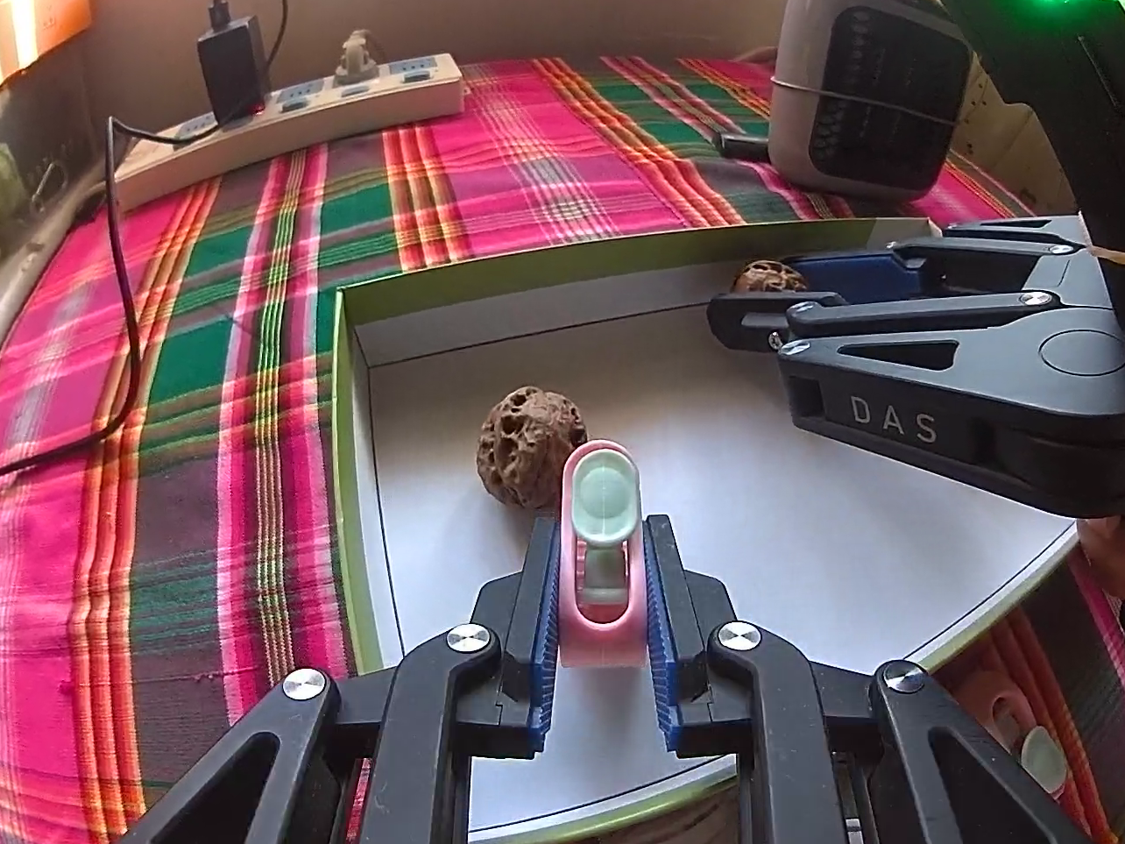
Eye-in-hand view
To grasp the pink clip near [600, 568], the gripper must open about 0.017 m.
The distance between the lens and the pitted walnut near [527, 442] is 0.126 m.
The pink clip near [600, 568] lies at a distance from the pitted walnut near [527, 442] of about 0.036 m.
The pink clip near [600, 568] sits 0.104 m from the camera.
